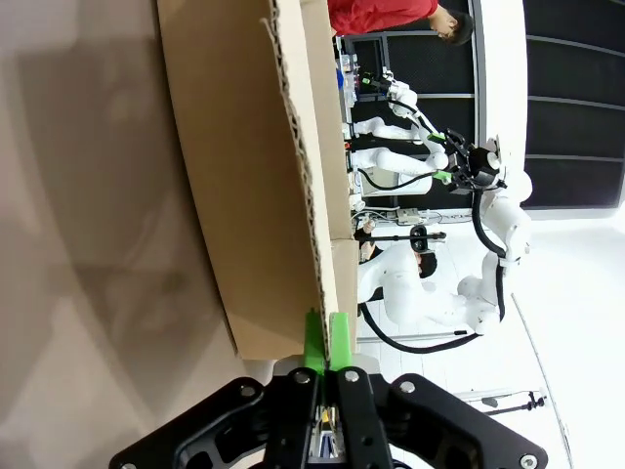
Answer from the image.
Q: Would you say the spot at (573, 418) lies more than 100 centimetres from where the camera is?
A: Yes.
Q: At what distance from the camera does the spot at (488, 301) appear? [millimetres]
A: About 1016 millimetres.
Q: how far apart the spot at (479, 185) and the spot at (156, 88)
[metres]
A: About 0.727 metres.
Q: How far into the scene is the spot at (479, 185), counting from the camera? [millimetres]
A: About 742 millimetres.
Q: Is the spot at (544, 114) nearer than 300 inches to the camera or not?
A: Yes.
